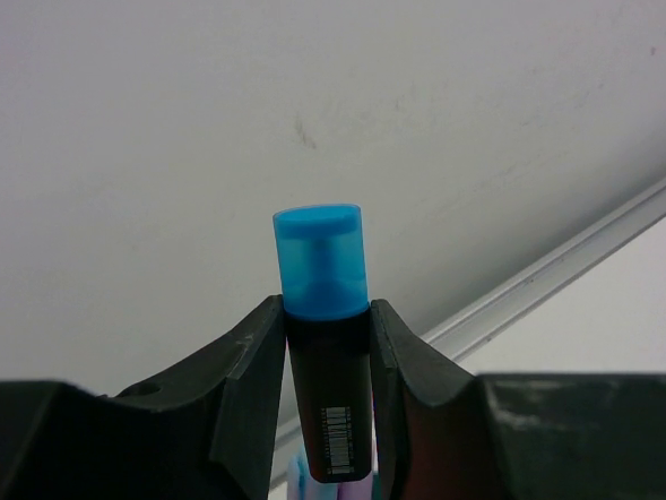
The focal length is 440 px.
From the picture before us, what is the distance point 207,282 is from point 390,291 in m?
0.171

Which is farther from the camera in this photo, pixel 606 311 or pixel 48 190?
pixel 606 311

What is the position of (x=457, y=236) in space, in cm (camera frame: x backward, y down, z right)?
(-42.4, -1.2, 12.0)

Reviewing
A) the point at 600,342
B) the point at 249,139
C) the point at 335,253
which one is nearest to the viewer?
the point at 335,253

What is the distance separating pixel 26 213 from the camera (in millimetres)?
254

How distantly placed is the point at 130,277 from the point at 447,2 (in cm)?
30.0

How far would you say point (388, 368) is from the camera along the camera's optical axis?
0.294 feet

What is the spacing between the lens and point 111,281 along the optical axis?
29.0 centimetres

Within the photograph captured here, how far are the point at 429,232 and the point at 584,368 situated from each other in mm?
167

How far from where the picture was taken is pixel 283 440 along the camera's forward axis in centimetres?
36.8

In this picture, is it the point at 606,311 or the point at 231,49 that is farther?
the point at 606,311

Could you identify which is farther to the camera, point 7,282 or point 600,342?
point 600,342

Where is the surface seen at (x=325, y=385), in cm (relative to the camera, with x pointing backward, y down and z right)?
(-13.7, 4.2, -0.2)

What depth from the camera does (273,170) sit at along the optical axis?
313mm

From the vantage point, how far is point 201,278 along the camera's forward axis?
12.54 inches

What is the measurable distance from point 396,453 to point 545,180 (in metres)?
0.439

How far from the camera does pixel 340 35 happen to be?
300 mm

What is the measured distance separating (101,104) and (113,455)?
25.2 cm

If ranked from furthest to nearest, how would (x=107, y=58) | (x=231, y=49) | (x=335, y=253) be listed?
(x=231, y=49) → (x=107, y=58) → (x=335, y=253)

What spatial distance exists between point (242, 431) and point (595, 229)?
1.669 ft

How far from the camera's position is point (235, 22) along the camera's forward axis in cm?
26.7

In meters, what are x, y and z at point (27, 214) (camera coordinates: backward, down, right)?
(-0.254, -0.020, -0.174)

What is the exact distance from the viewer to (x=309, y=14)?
285mm
